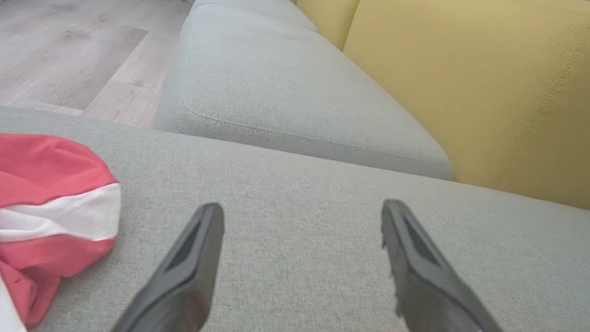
> Please report the distance between the lens and the surface at (x=490, y=71).
79.5 centimeters from the camera.
> please estimate depth for the surface at (x=223, y=34)
It's about 102.6 centimeters away.
> What distance is the surface at (x=397, y=27) from the camera at?
It's roughly 120.8 centimeters from the lens.
> Say which is nearer to the lens: the surface at (x=176, y=117) or the surface at (x=195, y=29).
The surface at (x=176, y=117), by the look of it.
